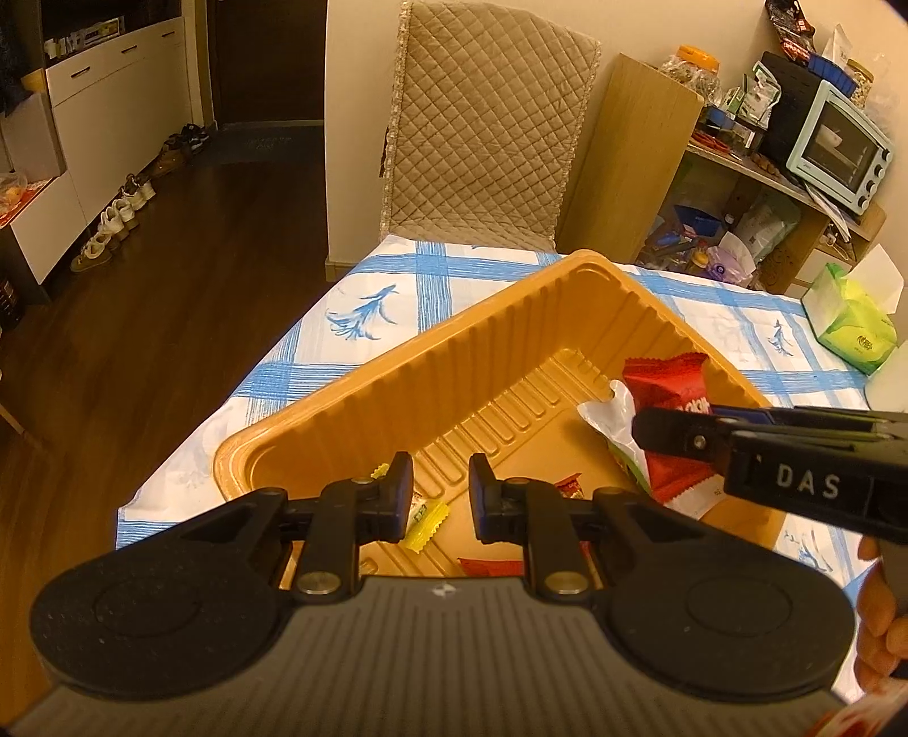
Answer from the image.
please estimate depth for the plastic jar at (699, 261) 35.7 inches
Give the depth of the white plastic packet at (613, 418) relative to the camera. 9.7 inches
